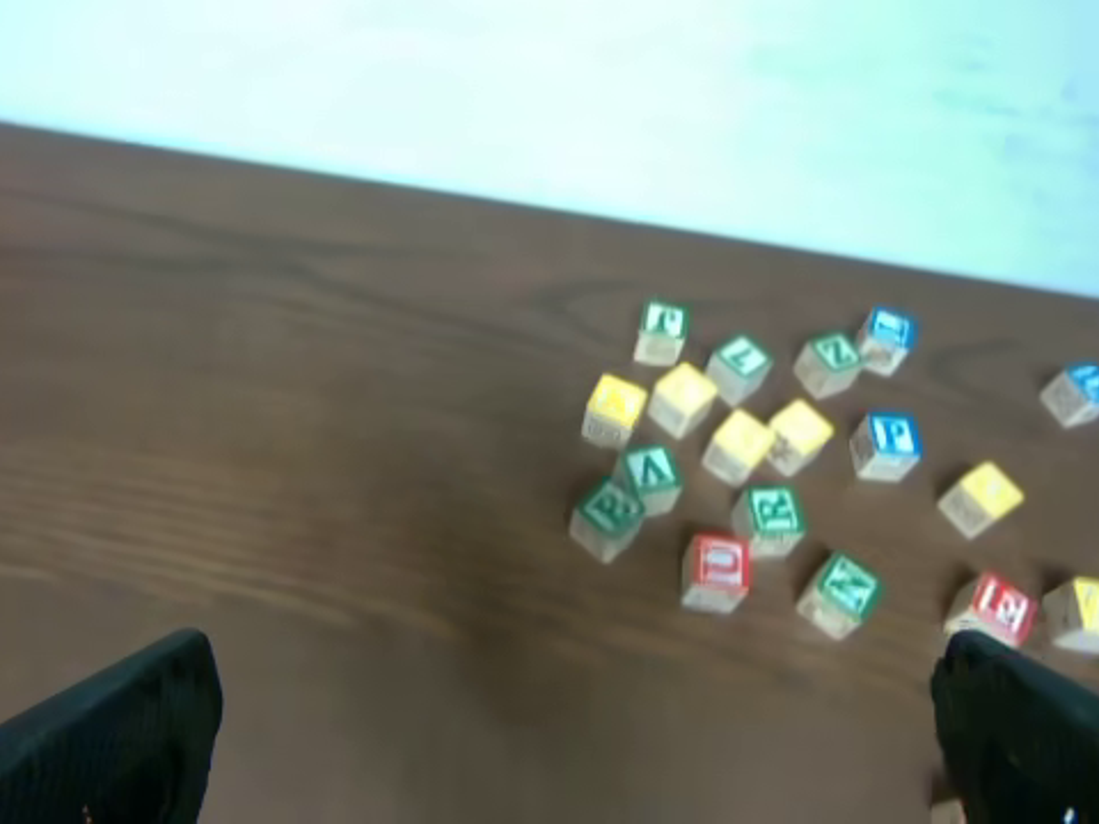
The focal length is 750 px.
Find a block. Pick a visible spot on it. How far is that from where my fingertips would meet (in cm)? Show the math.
Where the fingertips would meet: at (563, 677), depth ~ 9.5 cm
Block: at (715, 559), depth ~ 40.0 cm
Ahead = object depth - fingertip depth = 40.0 - 9.5 = 30.5 cm
Right of the fingertips ~ 7.9 cm
Down from the fingertips ~ 4.4 cm
Total distance = sqrt(ahead**2 + right**2 + down**2) = sqrt(30.5**2 + 7.9**2 + 4.4**2) = 31.8 cm
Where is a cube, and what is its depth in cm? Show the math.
Pixel: (1086, 607)
Edges: (1078, 577), (1098, 652)
Span in pixels = sqrt((1098 - 1078)**2 + (652 - 577)**2) = 78 px
Real span ~ 4.3 cm
Distance = focal length * real span / span in pixels = 750 * 4.3 / 78 = 41.3 cm
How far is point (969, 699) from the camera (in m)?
0.089
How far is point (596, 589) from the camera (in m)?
0.416
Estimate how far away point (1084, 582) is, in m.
0.417
